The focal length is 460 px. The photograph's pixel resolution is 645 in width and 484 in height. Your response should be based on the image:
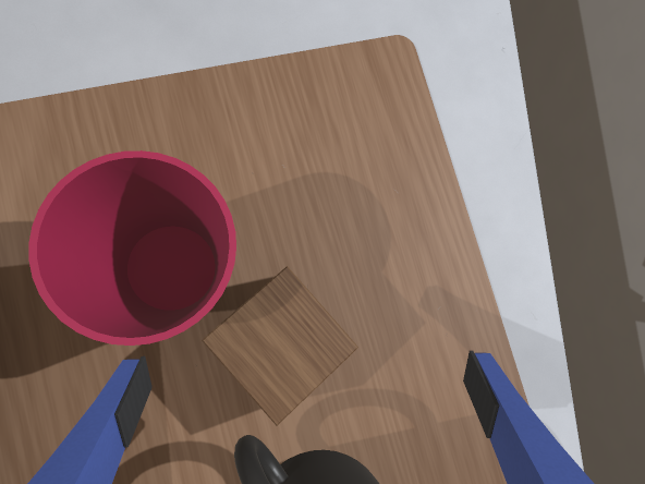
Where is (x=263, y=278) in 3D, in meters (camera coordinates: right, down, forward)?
(-0.037, 0.023, 0.285)

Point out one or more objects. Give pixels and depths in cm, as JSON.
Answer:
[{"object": "cup", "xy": [132, 247], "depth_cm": 27.1}, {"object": "cube", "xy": [280, 345], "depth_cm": 22.7}]

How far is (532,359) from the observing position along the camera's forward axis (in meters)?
0.31

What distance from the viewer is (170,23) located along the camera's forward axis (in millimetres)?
304

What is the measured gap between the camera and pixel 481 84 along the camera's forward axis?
0.33 m

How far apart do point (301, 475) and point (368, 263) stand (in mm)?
130

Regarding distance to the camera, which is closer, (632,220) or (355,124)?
(355,124)

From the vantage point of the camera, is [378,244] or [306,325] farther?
[378,244]

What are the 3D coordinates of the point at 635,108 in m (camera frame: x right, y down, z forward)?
(0.423, -0.180, 0.622)

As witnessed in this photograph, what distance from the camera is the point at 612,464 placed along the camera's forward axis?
0.70 m

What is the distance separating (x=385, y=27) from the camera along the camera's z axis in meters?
0.33

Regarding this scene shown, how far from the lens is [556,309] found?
0.32m

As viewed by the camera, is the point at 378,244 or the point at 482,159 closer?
the point at 378,244

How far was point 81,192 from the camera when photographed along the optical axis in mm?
198

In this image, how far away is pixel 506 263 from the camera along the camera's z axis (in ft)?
1.03

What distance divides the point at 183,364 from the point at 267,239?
9.0 cm

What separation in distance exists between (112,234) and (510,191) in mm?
258

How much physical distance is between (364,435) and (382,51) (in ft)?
0.84
